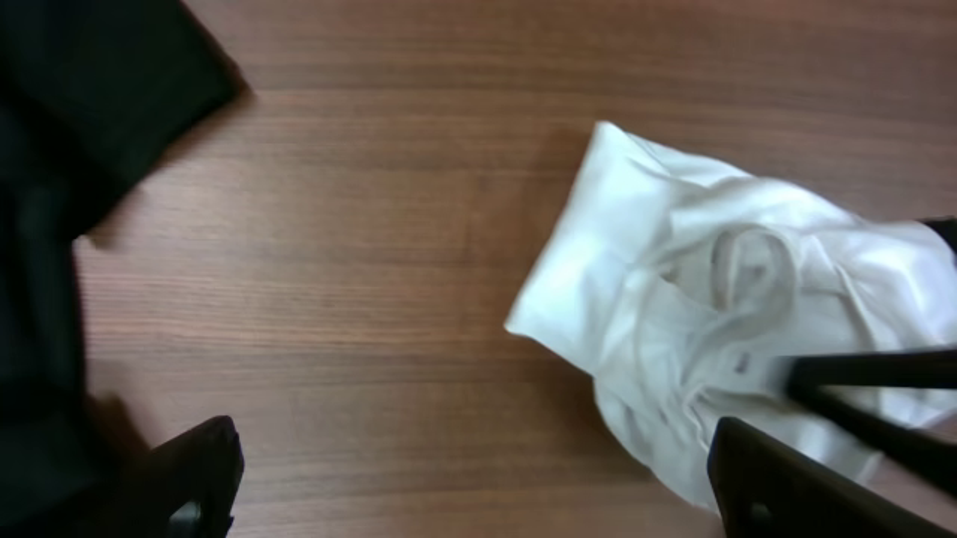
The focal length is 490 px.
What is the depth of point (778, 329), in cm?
19.7
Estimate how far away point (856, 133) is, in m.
0.294
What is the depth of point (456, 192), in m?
0.268
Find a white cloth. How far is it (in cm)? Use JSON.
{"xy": [709, 274], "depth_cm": 21.1}
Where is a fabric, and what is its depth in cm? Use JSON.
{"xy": [114, 73], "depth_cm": 23.8}
